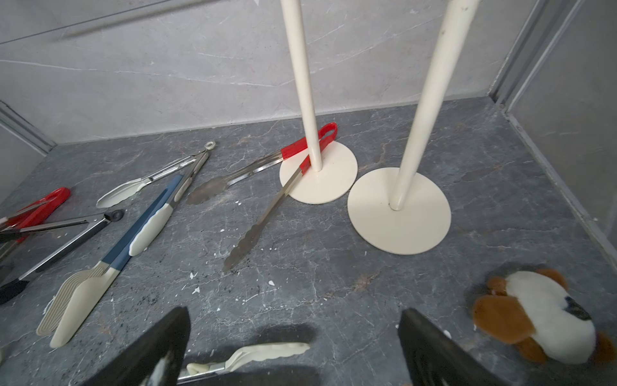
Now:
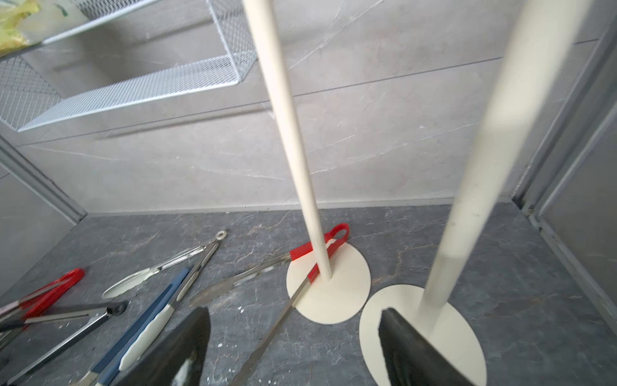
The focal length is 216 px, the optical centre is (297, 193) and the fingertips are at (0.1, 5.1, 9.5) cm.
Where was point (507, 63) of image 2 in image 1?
out of view
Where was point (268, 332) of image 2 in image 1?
[266, 213]
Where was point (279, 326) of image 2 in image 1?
[275, 209]
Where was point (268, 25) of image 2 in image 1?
out of view
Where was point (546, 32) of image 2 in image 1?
out of view
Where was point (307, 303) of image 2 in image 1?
[300, 191]
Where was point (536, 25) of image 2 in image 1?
out of view
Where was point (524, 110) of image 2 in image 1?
out of view
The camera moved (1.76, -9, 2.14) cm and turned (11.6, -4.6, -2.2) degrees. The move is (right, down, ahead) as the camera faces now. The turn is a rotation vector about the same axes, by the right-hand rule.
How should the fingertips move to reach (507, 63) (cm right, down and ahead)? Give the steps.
Match in image 1: out of view, so can't triangulate
Depth ≈ 9.2 cm
Right of the camera ≈ 9.0 cm
Down from the camera ≈ -5.2 cm
From the fingertips = (right, down, depth) − fingertips = (9.0, -5.2, 9.2) − (0.1, 5.1, 9.5) = (8.9, -10.3, -0.3) cm
Is that point where the fingertips would close? no
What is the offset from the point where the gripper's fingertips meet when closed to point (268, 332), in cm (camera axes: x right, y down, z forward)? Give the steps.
Match in image 1: (266, 213)
Lens distortion: small, but non-square pixels can throw off triangulation
Depth ≈ 31.2 cm
Right of the camera ≈ -4.1 cm
Down from the camera ≈ 18.7 cm
From the fingertips = (right, down, depth) − fingertips = (-4.1, 18.7, 31.2) − (0.1, 5.1, 9.5) = (-4.2, 13.6, 21.7) cm
Is that point where the fingertips would close? no
